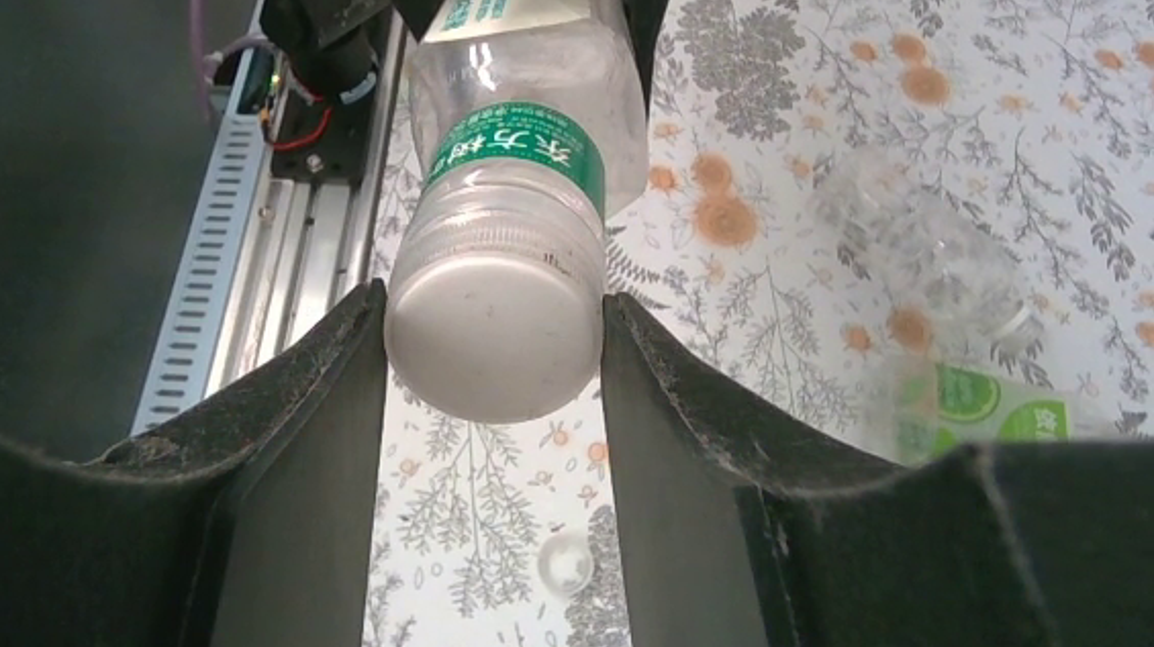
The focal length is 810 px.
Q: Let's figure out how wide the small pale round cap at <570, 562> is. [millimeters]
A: 33
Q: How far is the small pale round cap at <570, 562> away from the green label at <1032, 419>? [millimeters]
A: 276
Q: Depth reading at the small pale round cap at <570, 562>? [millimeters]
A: 468
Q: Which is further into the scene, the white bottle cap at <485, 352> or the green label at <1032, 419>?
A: green label
